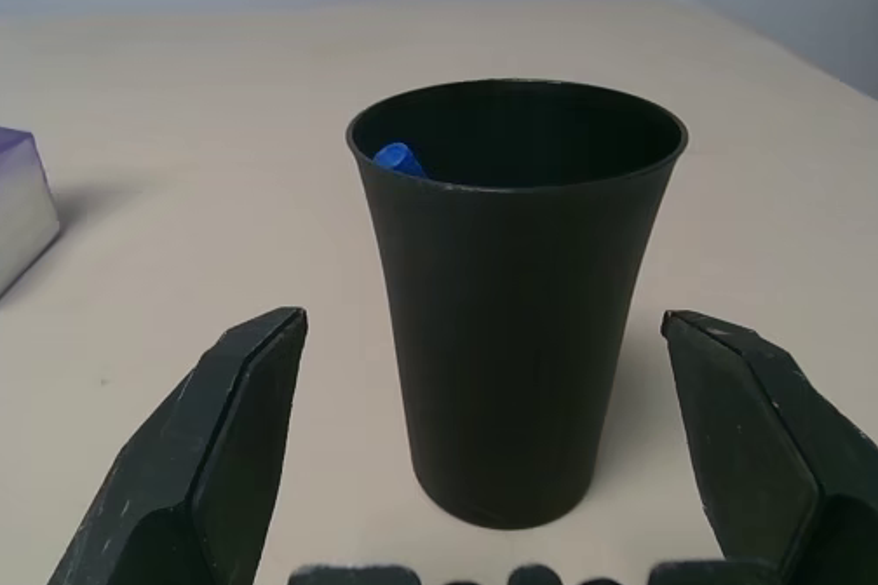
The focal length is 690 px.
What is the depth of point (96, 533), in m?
0.07
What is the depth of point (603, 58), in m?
0.70
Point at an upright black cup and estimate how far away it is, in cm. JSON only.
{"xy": [513, 296], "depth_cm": 15.5}
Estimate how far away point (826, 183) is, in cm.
41.6
